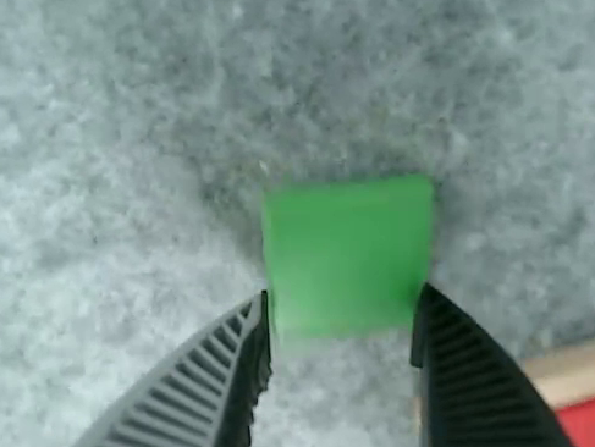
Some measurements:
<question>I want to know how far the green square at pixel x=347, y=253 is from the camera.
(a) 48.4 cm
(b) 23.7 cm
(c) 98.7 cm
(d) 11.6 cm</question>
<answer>(d)</answer>
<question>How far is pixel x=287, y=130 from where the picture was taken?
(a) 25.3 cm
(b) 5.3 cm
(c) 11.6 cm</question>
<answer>(c)</answer>
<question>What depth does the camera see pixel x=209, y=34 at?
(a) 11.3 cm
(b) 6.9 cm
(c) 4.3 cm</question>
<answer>(a)</answer>
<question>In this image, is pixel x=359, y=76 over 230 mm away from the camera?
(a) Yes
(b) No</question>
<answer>(b)</answer>
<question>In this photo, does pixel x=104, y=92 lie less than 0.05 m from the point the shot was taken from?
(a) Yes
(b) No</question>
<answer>(b)</answer>
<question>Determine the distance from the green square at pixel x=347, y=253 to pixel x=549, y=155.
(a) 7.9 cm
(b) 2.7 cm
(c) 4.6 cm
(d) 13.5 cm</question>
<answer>(c)</answer>
